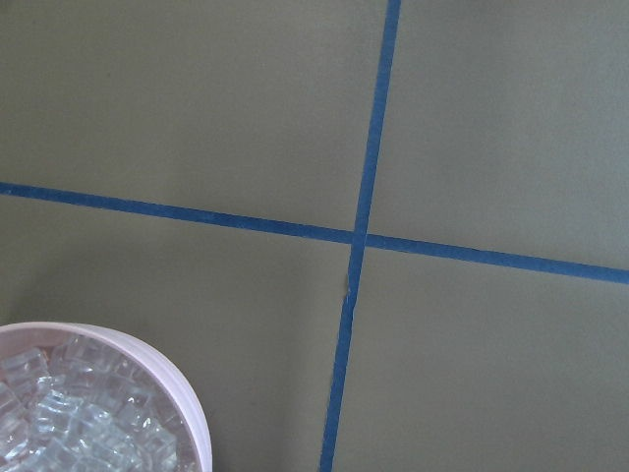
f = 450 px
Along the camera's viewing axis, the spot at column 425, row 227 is 0.349 m out.
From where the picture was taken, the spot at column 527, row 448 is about 0.341 m away.
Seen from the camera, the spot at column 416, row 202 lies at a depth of 0.350 m.
